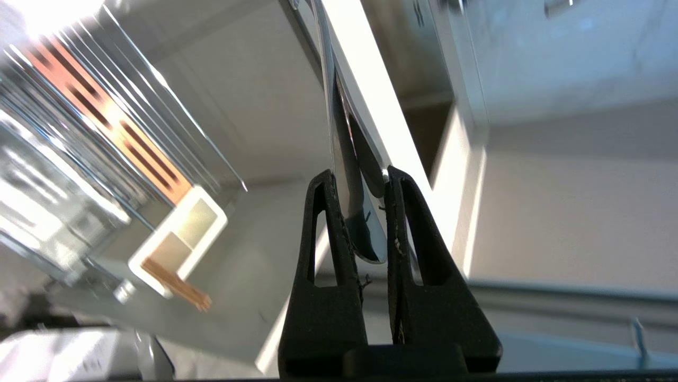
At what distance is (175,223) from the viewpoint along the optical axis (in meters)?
0.512

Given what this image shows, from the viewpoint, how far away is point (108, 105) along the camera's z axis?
17.29 inches

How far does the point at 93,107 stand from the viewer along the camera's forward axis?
0.422m

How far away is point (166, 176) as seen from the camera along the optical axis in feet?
1.669

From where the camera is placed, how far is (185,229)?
53.4cm

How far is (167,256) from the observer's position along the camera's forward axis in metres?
0.509
